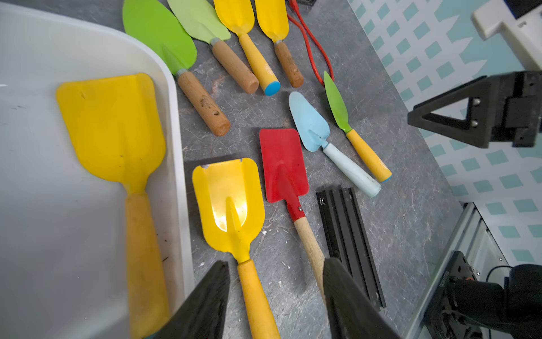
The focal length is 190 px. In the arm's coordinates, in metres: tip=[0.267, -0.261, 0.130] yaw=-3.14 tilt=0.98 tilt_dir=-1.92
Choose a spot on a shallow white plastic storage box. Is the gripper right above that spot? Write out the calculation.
Shallow white plastic storage box: pixel (174, 123)
Going straight down, the gripper lands at: (220, 264)
Gap right in the picture ~ -0.062 m
Gap up in the picture ~ 0.096 m
Picture right, in the arm's axes = (cos(yaw), sin(yaw)) = (cos(-3.14), sin(-3.14)) = (-1.000, -0.002)
Picture up, in the arm's axes = (-sin(yaw), cos(yaw)) = (0.002, -1.000)
Move = gap right * picture right + gap up * picture up = -0.062 * (-1.000, -0.002) + 0.096 * (0.002, -1.000) = (0.062, -0.096) m
Target = tip + move = (0.267, -0.261) + (0.062, -0.096) = (0.329, -0.357) m
Distance to move = sqrt(0.062**2 + (-0.096)**2) = 0.114 m
Lined up (within 0.02 m)? 0.114 >= 0.02, so no
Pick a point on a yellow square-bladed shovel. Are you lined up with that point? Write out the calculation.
Yellow square-bladed shovel: pixel (111, 129)
Going straight down, the gripper lands at: (220, 264)
Gap right in the picture ~ -0.114 m
Gap up in the picture ~ 0.104 m
Picture right, in the arm's axes = (cos(yaw), sin(yaw)) = (cos(-3.14), sin(-3.14)) = (-1.000, -0.002)
Picture up, in the arm's axes = (-sin(yaw), cos(yaw)) = (0.002, -1.000)
Move = gap right * picture right + gap up * picture up = -0.114 * (-1.000, -0.002) + 0.104 * (0.002, -1.000) = (0.114, -0.104) m
Target = tip + move = (0.267, -0.261) + (0.114, -0.104) = (0.381, -0.365) m
Distance to move = sqrt(0.114**2 + (-0.104)**2) = 0.154 m
Lined up (within 0.02 m)? 0.154 >= 0.02, so no
